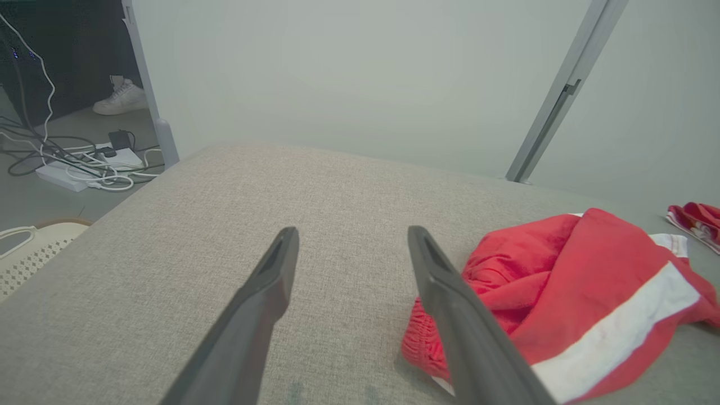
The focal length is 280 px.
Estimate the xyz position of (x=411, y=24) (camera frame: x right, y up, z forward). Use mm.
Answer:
(105, 395, 563)

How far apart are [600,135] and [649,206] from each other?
295 millimetres

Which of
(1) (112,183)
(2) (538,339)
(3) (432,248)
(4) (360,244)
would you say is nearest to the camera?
(3) (432,248)

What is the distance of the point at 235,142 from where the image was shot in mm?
468

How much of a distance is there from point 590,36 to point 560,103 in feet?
0.456

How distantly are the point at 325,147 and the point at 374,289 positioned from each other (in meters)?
0.586

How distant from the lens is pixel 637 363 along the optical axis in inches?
7.28

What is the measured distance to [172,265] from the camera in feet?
0.758

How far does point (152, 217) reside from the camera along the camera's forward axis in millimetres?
280

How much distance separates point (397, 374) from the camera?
181 mm

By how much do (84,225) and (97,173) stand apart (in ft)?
1.705

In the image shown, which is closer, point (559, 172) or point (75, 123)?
point (559, 172)

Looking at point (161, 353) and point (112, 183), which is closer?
point (161, 353)

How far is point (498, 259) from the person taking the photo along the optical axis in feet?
0.668

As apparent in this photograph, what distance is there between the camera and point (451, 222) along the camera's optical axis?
1.028ft

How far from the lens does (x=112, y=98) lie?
1.365 meters

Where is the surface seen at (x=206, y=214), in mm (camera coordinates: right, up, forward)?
(-160, 1, 286)

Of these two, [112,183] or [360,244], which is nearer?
[360,244]

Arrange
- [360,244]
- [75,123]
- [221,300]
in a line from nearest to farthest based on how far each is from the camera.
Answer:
1. [221,300]
2. [360,244]
3. [75,123]

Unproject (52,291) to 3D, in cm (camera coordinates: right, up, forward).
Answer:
(-24.9, -6.1, 20.9)

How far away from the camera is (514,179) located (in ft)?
2.471

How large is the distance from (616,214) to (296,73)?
0.673 meters

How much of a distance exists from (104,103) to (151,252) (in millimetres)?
1687
